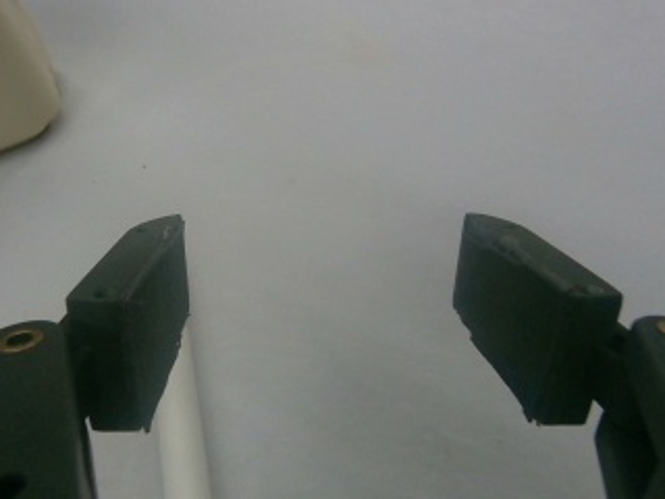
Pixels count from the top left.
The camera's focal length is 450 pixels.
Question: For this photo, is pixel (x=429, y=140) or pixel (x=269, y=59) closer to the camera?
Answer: That's pixel (x=429, y=140).

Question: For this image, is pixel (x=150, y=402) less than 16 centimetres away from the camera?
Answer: Yep.

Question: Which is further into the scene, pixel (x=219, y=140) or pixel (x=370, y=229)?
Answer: I think pixel (x=219, y=140).

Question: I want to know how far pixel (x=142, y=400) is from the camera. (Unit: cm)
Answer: Roughly 7.2 centimetres.

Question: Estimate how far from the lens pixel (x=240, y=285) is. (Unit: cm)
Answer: Around 16.4 centimetres.

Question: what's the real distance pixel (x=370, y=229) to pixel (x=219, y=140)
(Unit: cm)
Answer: Roughly 8.4 centimetres in a straight line.

